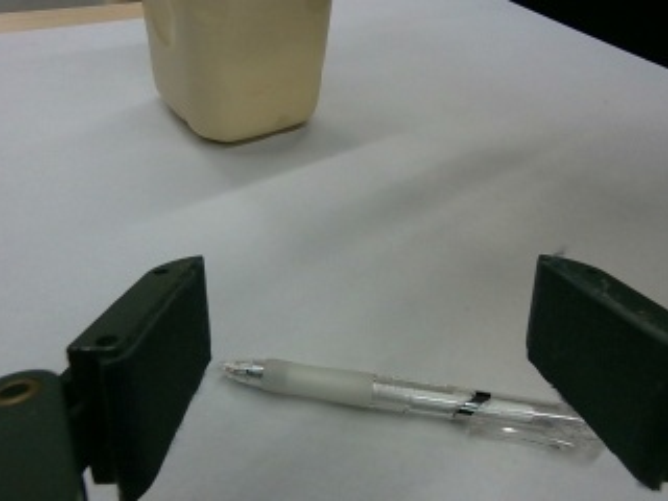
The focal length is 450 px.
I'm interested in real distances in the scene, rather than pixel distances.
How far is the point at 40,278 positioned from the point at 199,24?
13.2 centimetres

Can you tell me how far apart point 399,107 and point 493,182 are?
9.6 centimetres

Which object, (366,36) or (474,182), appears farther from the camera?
(366,36)

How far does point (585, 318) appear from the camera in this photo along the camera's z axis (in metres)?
0.082

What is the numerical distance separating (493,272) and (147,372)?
0.186 m

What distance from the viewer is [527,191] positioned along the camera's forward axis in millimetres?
277

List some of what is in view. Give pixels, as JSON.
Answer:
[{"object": "clear pen", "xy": [401, 399]}]

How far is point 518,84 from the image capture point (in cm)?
39.4

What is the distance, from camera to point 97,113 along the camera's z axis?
0.889 ft

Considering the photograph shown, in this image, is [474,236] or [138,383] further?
[474,236]

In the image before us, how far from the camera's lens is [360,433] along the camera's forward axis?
156mm

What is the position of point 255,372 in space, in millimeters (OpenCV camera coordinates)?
(-28, 43, 159)

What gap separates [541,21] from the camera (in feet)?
1.760

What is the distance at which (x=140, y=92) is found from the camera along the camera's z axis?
296 mm

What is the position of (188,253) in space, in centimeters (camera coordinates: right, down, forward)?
(-6.5, 0.1, 20.3)

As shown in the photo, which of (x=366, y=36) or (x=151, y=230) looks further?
(x=366, y=36)

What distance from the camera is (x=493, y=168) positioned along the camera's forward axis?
0.291 m

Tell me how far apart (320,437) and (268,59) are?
0.183 meters
